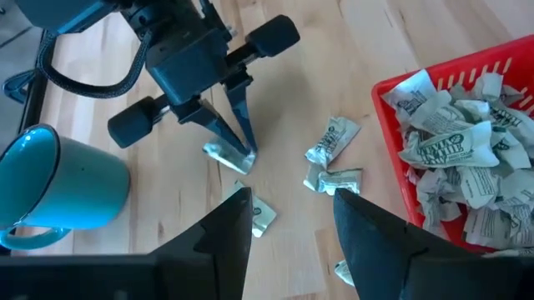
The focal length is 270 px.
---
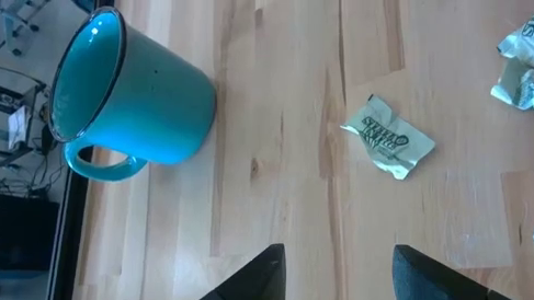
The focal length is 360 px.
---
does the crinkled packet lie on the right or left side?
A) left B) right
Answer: B
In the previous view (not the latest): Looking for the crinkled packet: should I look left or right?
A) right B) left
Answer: A
